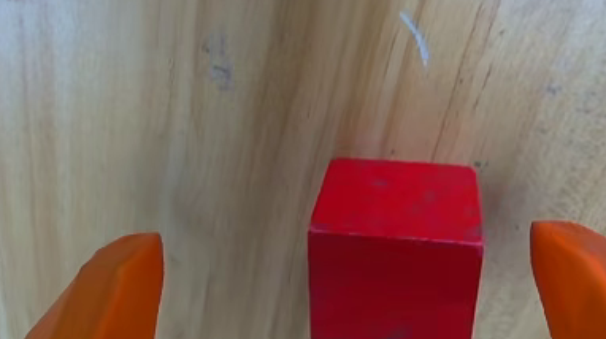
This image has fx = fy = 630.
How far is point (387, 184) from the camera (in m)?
0.16
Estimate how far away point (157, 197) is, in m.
0.19
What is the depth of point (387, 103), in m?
0.17
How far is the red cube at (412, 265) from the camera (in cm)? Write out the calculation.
Physical span ≈ 3.9 cm
Edges: (308, 256), (480, 272)
Span in pixels = sqrt((480 - 308)^2 + (272 - 256)^2) = 173 px
Distance = focal length * physical span / span in pixels = 630 * 3.9 / 173 = 14.2 cm
